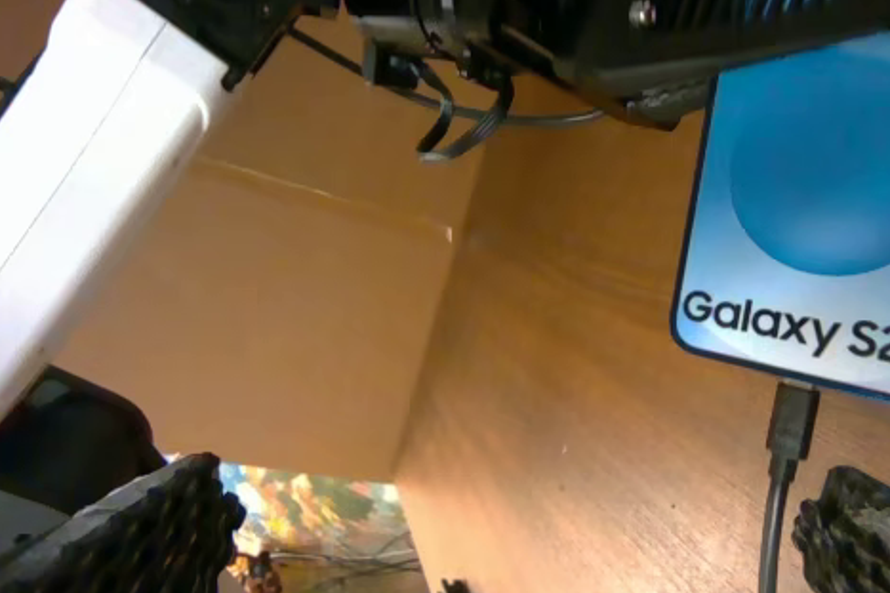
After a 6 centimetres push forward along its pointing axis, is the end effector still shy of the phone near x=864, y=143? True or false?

true

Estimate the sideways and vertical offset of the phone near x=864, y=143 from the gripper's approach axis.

Shift 84 millimetres to the right and 35 millimetres up.

